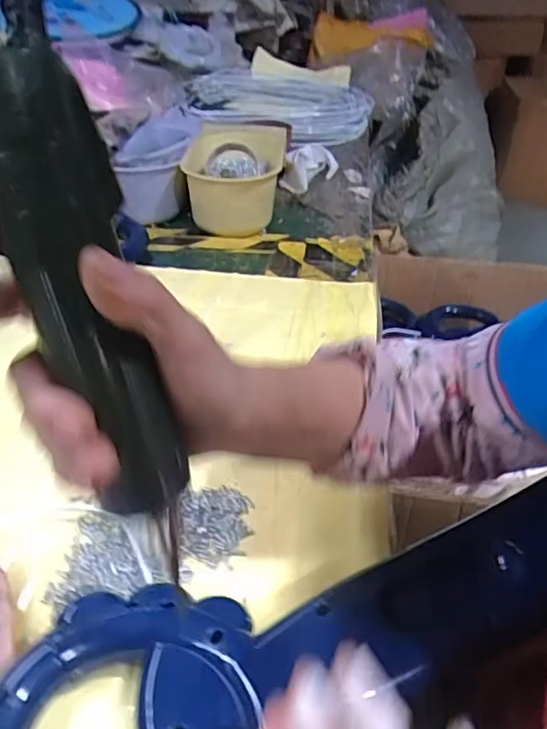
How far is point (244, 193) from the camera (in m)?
0.872
